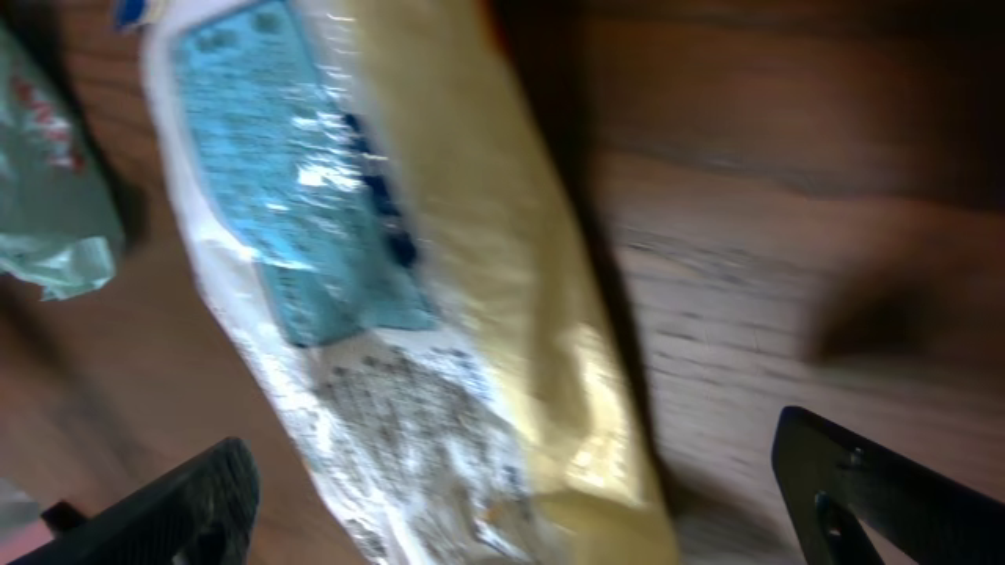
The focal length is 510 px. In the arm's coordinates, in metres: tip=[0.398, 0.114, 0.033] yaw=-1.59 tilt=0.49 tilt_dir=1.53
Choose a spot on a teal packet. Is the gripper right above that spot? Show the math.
Teal packet: pixel (60, 228)
Going straight down, the gripper lands at: (535, 415)
Gap right in the picture ≈ -0.204 m
Gap up in the picture ≈ 0.008 m
Picture right, in the arm's axes = (cos(yaw), sin(yaw)) = (cos(-1.59), sin(-1.59)) = (-0.019, -1.000)
Picture up, in the arm's axes = (-sin(yaw), cos(yaw)) = (1.000, -0.019)
Move = gap right × picture right + gap up × picture up = -0.204 × (-0.019, -1.000) + 0.008 × (1.000, -0.019) = (0.012, 0.204) m
Target = tip + move = (0.398, 0.114) + (0.012, 0.204) = (0.410, 0.318) m
Distance to move = √(0.012² + 0.204²) = 0.204 m
Lined up (within 0.02 m)? 0.204 ≥ 0.02, so no
